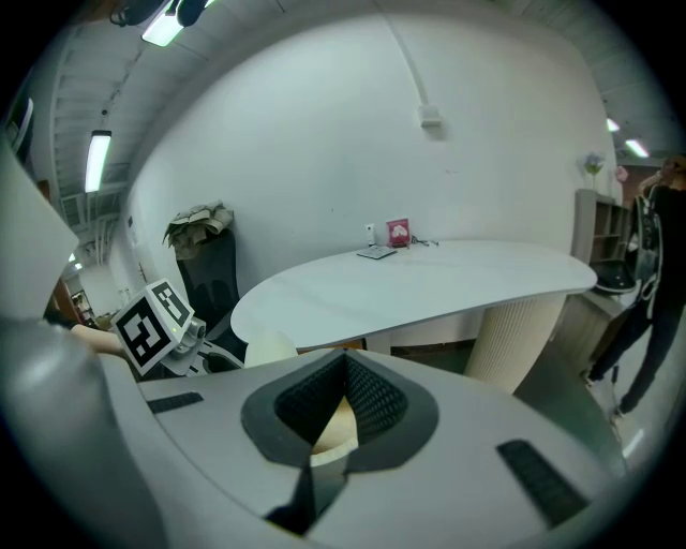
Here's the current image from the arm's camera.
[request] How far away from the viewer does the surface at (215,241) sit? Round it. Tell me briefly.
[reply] About 76 cm.
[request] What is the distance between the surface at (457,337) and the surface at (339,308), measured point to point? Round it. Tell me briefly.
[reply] Roughly 94 cm.
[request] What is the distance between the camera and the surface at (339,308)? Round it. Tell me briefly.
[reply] Depth: 34 cm.
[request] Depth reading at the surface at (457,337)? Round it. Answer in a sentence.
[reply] Its depth is about 85 cm.
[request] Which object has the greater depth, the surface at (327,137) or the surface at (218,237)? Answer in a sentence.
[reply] The surface at (218,237) is more distant.
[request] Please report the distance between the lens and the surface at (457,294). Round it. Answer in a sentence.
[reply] I'd estimate 30 cm.
